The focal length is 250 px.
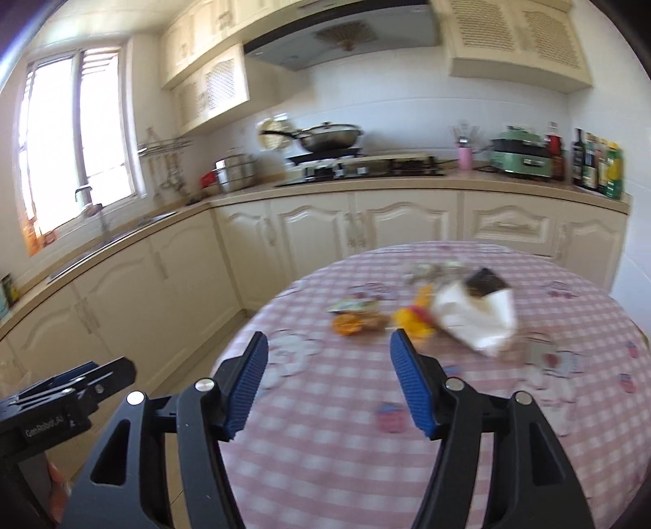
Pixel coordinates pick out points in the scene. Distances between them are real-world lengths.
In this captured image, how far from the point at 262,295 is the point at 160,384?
79.6cm

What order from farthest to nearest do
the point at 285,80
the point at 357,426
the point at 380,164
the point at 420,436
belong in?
the point at 285,80 → the point at 380,164 → the point at 357,426 → the point at 420,436

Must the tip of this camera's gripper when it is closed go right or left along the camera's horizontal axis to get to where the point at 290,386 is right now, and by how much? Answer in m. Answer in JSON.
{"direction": "left", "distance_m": 0.037}

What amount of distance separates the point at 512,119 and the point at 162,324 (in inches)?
83.90

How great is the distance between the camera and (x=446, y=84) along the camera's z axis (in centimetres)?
96.4

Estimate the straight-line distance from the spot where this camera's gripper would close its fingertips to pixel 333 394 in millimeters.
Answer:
110

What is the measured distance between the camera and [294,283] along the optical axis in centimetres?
41.5

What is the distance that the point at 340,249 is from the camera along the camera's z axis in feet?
3.507

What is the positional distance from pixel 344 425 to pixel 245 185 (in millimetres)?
1655

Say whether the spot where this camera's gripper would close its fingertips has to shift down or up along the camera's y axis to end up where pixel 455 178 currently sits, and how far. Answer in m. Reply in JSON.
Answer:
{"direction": "up", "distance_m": 0.368}

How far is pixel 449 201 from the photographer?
78.5 cm

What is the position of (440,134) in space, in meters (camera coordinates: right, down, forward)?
(0.616, -0.758, 1.124)

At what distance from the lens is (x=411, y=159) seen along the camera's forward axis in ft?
3.490

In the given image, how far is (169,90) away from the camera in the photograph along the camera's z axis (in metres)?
1.262

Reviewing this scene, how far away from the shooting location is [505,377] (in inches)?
7.02

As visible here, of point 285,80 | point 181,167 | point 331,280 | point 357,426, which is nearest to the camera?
point 357,426

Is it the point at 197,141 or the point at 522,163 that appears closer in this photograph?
the point at 522,163

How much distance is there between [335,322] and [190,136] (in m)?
2.031

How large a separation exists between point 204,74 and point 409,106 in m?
1.371

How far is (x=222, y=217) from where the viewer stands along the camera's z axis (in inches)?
50.33

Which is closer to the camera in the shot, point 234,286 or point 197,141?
point 234,286

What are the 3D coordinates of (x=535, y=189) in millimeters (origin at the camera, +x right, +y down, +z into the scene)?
(717, -288, 609)

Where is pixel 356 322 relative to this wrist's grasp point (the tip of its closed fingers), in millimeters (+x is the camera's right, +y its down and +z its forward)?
(32, 21, 153)

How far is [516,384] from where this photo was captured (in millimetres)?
167

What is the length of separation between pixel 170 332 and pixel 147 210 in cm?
92.0

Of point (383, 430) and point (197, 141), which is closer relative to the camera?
point (383, 430)

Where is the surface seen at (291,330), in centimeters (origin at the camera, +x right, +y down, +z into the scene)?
(-4.6, 7.2, 30.5)
